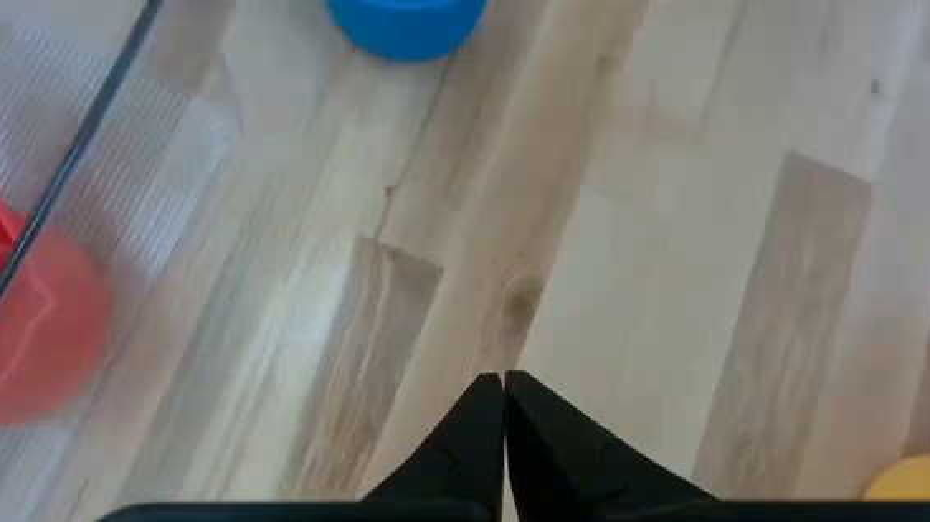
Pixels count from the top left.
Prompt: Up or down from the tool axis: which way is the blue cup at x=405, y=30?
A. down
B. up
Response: B. up

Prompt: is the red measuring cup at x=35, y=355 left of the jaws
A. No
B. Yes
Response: B. Yes

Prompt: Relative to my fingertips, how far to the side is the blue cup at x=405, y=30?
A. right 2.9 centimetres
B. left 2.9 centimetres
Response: B. left 2.9 centimetres

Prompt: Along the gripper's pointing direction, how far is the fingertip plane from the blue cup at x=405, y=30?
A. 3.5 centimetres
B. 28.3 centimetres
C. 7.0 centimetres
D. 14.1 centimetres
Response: D. 14.1 centimetres

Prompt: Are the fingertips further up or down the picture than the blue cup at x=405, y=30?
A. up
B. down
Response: B. down

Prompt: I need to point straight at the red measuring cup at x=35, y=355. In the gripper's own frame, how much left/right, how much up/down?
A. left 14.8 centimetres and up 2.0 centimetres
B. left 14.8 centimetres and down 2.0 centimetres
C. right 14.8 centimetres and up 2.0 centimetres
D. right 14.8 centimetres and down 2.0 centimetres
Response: B. left 14.8 centimetres and down 2.0 centimetres

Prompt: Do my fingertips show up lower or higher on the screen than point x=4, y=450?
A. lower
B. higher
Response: B. higher

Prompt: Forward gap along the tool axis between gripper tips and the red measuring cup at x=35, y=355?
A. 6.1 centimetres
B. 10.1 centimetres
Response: A. 6.1 centimetres

